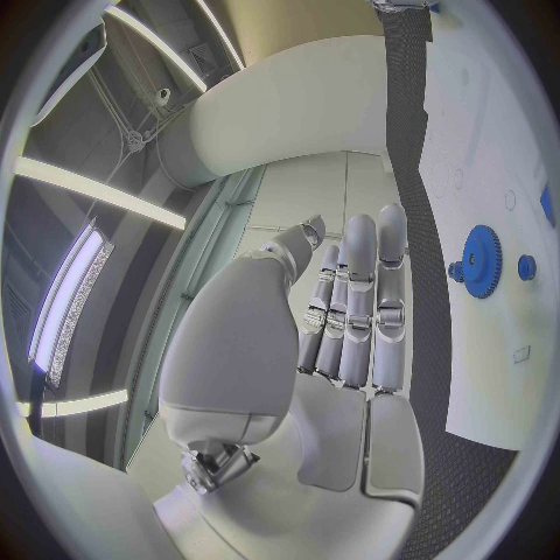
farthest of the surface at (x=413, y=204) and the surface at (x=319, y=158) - The surface at (x=319, y=158).
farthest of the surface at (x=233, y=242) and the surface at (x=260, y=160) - The surface at (x=233, y=242).
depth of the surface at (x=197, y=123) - 1.06 m.
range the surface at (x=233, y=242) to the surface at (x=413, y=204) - 1.84 m.
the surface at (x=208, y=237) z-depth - 1.98 m.
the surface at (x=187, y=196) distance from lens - 1.81 m.
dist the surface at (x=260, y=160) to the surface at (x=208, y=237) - 1.11 m.
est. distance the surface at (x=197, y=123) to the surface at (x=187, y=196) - 0.94 m.
